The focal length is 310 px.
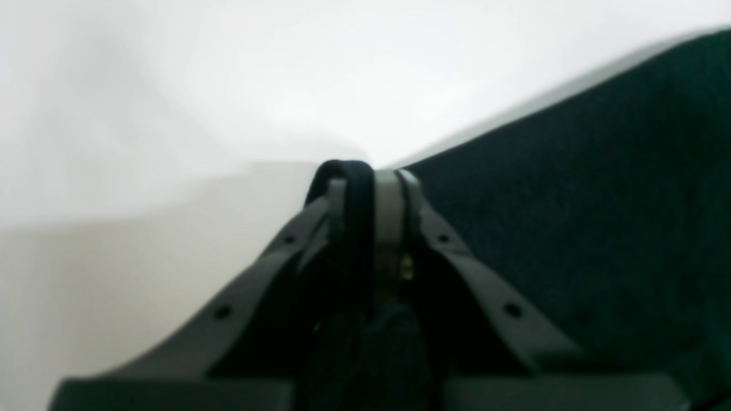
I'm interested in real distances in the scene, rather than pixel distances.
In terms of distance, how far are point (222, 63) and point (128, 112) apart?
0.050 metres

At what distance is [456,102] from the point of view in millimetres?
133

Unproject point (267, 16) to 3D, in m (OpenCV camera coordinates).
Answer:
(-0.045, -0.083, 0.133)

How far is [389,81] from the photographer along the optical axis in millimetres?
132

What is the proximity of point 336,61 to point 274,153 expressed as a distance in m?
0.047

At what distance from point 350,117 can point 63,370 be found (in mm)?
189

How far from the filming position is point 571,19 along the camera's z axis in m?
0.130

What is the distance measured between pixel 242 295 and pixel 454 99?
0.112 m

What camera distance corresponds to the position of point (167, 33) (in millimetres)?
136

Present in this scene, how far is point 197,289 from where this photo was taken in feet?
0.468

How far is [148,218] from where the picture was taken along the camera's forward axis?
0.472 feet

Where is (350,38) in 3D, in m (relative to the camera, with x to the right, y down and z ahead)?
(-0.009, -0.072, 0.131)

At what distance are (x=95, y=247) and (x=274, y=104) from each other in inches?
4.37

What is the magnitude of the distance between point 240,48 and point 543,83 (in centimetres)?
13.1

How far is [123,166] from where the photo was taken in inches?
5.60

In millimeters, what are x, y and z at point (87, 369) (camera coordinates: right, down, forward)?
(-140, 79, 150)

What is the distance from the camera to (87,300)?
5.82 inches

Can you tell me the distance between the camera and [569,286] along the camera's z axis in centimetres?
14.6
